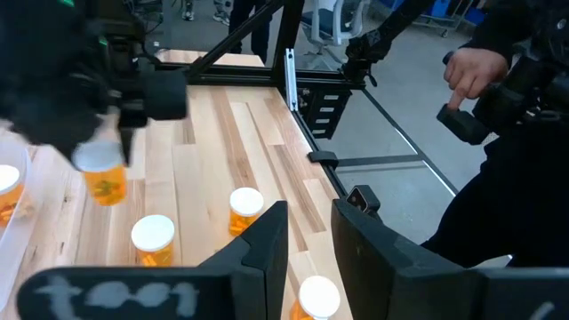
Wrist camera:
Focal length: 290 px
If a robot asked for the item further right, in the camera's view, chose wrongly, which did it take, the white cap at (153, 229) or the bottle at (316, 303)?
The white cap.

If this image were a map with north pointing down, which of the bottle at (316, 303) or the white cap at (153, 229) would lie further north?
The bottle.

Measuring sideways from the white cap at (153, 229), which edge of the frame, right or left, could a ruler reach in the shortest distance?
Left.

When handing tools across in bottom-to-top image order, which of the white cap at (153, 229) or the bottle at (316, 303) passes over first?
The bottle.

